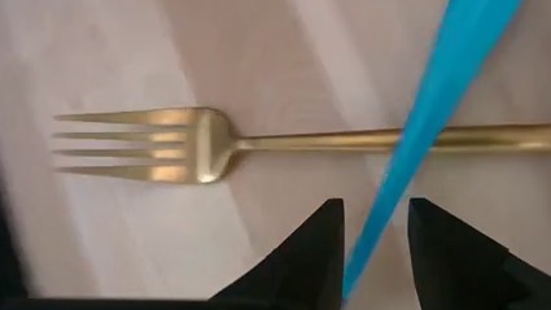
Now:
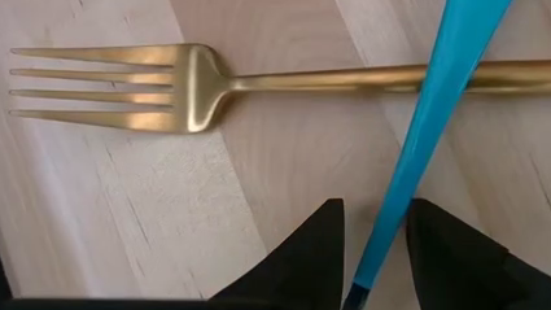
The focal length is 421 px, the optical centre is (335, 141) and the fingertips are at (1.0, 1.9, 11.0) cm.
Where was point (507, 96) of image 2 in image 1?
[466, 155]
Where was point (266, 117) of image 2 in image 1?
[267, 172]
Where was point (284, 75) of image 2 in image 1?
[283, 137]
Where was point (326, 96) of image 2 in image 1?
[317, 155]
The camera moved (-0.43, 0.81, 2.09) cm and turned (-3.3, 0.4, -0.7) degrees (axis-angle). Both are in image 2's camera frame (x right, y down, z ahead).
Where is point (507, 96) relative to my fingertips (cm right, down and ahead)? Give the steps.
Match in image 1: (466, 155)
Lens distortion: small
Without the rotation = (466, 155) rotated by (3.3, -0.4, 0.7) degrees = (463, 132)
Shift in x = 463 − 507 = -44 px
Pixels from centre = 463 − 335 = 128 px
Depth = (focal length × move right − pixels from centre × move ahead) ÷ shift = (421 × (-0.43) − 128 × 2.09) ÷ (-44) = (-181.03 − 267.52) ÷ (-44) = -448.55 ÷ (-44) = 10.2 cm
Right of the camera = (x − centre x) × depth ÷ focal length = (507 − 335) × 10.2 ÷ 421 = 4.2 cm
Down from the camera = (y − centre y) × depth ÷ focal length = (96 − 141) × 10.2 ÷ 421 = -1.1 cm
Offset = (right, down, depth) − fingertips = (4.2, -1.1, 10.2) − (1.0, 1.9, 11.0) = (3.2, -3.0, -0.8) cm
Between the fingers? no
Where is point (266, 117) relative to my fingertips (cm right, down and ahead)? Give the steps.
Match in image 1: (267, 172)
Lens distortion: small
Without the rotation = (267, 172) rotated by (3.3, -0.4, 0.7) degrees = (264, 147)
Shift in y = 147 − 117 = 30 px
Pixels from centre = 147 − 141 = 6 px
Depth = (focal length × move down − pixels from centre × move ahead) ÷ shift = (421 × 0.81 − 6 × 2.09) ÷ 30 = (341.01 − 12.54) ÷ 30 = 328.47 ÷ 30 = 10.9 cm
Right of the camera = (x − centre x) × depth ÷ focal length = (266 − 335) × 10.9 ÷ 421 = -1.8 cm
Down from the camera = (y − centre y) × depth ÷ focal length = (117 − 141) × 10.9 ÷ 421 = -0.6 cm
Offset = (right, down, depth) − fingertips = (-1.8, -0.6, 10.9) − (1.0, 1.9, 11.0) = (-2.8, -2.5, -0.1) cm
Between the fingers? no
